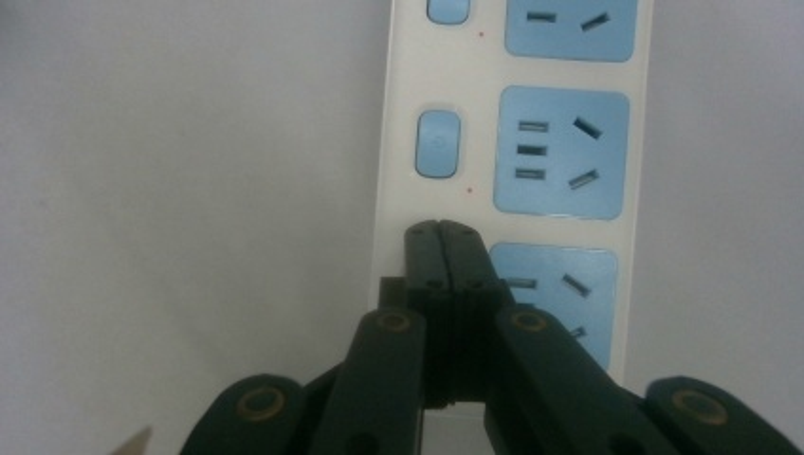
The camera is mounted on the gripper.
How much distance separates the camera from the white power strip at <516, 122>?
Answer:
11.1cm.
